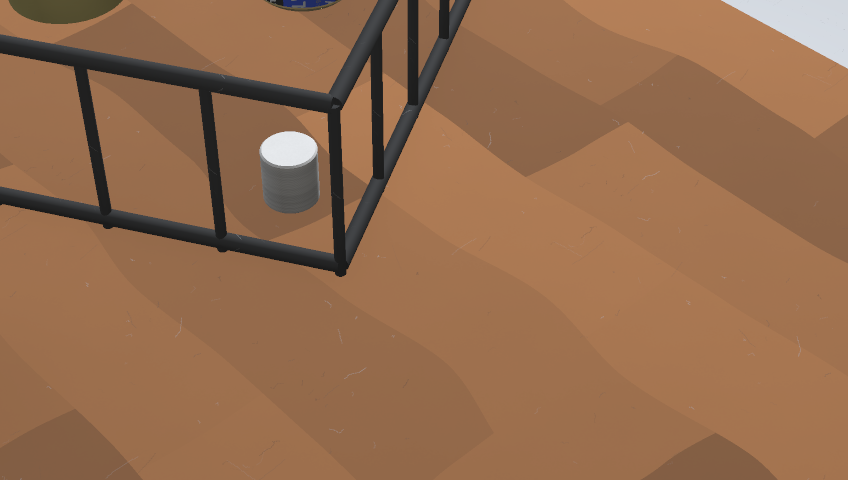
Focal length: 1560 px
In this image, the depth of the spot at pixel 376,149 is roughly 64 centimeters.
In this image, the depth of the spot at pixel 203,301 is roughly 61 centimeters.
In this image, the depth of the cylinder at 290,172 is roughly 63 centimeters.
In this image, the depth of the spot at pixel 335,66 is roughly 72 centimeters.
